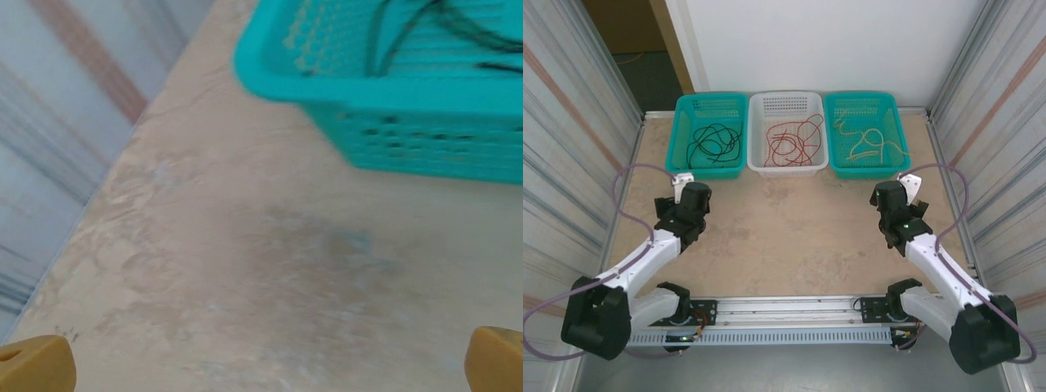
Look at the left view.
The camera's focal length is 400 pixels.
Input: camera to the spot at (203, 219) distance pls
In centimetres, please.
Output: Estimated at 28.0 cm.
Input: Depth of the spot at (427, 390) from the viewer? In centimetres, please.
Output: I'd estimate 18.2 cm.
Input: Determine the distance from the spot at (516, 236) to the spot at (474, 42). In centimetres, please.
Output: roughly 14.8 cm
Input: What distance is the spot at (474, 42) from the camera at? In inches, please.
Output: 10.9 in from the camera.
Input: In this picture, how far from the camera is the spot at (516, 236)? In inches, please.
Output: About 8.1 in.
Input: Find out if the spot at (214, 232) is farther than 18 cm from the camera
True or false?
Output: true
